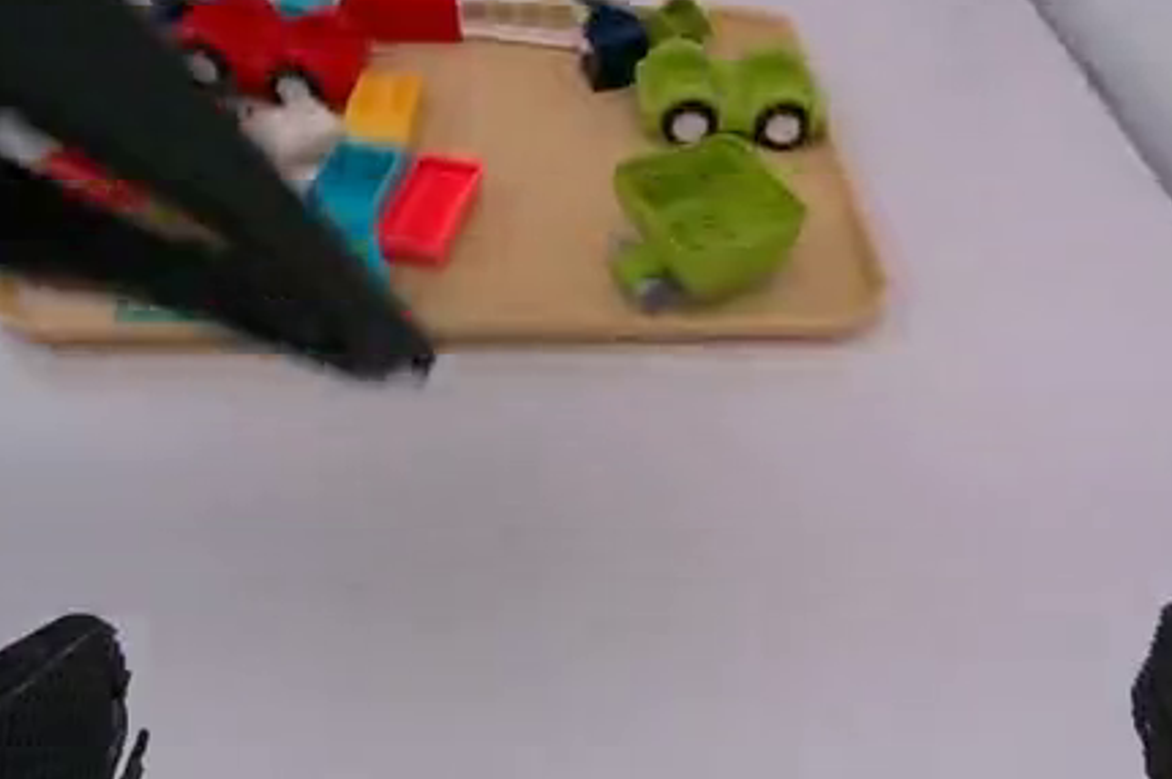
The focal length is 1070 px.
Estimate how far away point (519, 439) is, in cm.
41.0
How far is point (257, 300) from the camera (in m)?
0.146
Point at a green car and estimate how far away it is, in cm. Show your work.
Pixel: (759, 96)
Opposite edges: (638, 89), (820, 98)
Apparent span = √((820 − 638)² + (98 − 89)²) = 182 px
Actual span ≈ 9.4 cm
Distance from the camera = focal length × actual span / apparent span = 1070 × 9.4 / 182 = 55.3 cm
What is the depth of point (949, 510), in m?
0.399
